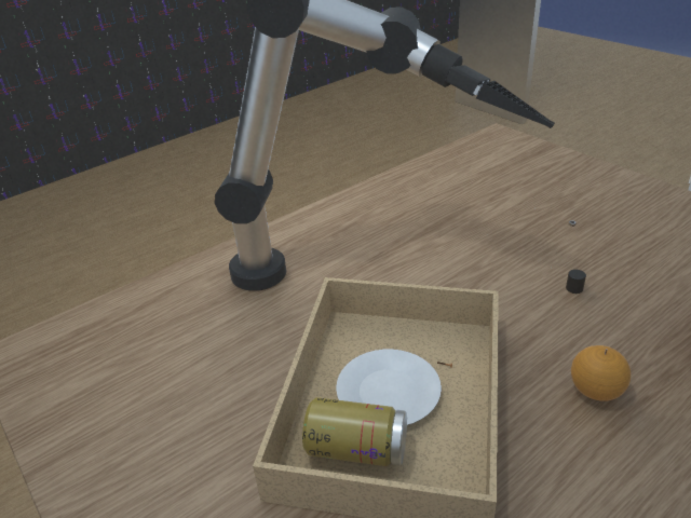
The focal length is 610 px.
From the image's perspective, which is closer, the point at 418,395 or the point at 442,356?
the point at 418,395

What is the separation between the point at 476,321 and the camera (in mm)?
1071

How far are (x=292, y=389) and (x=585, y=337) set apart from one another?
19.95 inches

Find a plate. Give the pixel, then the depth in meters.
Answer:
(391,382), 0.972 meters

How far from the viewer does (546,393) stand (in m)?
0.94

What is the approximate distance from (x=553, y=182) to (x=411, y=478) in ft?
2.96

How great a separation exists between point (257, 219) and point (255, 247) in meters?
0.06

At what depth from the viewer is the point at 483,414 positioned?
914 mm

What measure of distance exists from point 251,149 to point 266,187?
0.10m

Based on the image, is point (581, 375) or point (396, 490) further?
point (581, 375)

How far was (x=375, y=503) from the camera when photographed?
769 millimetres

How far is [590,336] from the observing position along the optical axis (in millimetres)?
1042

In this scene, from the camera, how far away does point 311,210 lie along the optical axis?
143.5 cm

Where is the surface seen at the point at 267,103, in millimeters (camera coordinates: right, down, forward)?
(-126, -251, 989)

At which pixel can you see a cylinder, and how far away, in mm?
(576, 281), 1119 mm

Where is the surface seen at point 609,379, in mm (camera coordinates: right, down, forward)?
(377, 172, 881)

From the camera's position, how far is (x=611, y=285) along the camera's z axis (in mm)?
1150

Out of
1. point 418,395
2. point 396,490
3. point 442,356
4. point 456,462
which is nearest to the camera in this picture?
point 396,490

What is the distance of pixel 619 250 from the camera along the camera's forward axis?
4.060 feet

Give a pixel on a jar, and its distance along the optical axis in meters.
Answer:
(354, 432), 0.814 meters
